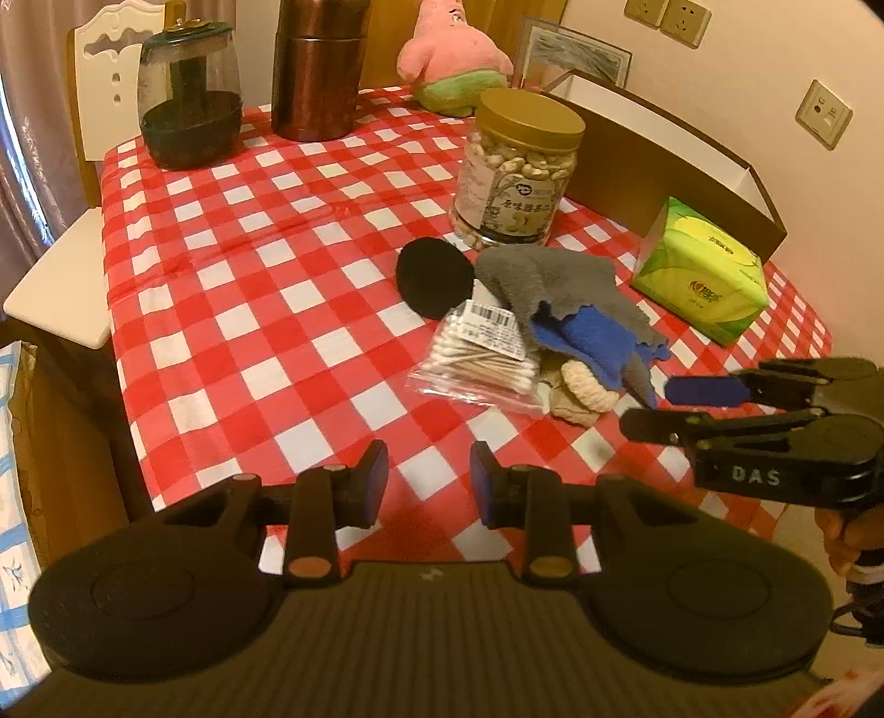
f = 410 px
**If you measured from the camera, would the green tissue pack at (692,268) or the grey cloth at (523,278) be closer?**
grey cloth

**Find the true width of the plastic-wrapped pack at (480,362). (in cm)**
7.6

